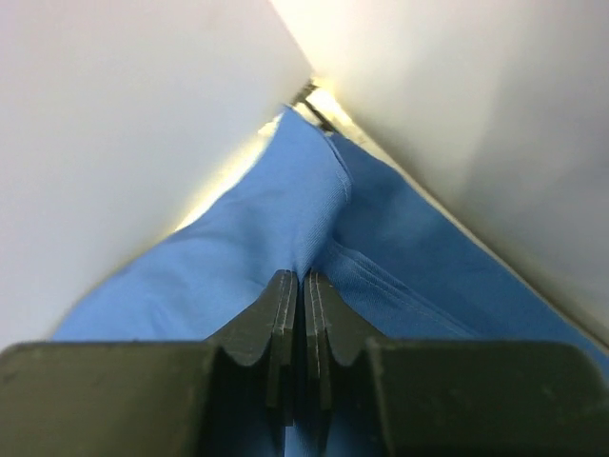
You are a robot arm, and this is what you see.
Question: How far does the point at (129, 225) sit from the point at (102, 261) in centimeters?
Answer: About 3.9 cm.

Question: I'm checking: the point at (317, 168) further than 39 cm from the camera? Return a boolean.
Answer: false

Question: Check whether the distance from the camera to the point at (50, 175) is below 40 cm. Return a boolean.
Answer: true

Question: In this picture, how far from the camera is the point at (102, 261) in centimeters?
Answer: Roughly 25.7 cm from the viewpoint.

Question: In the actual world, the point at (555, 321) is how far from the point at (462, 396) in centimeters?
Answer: Straight line: 18.5 cm.

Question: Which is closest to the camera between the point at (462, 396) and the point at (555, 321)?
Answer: The point at (462, 396) is nearer the lens.

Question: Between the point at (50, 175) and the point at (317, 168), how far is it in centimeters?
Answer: Roughly 13.4 cm.

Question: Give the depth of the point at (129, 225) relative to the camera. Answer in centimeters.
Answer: Roughly 24.2 cm from the viewpoint.

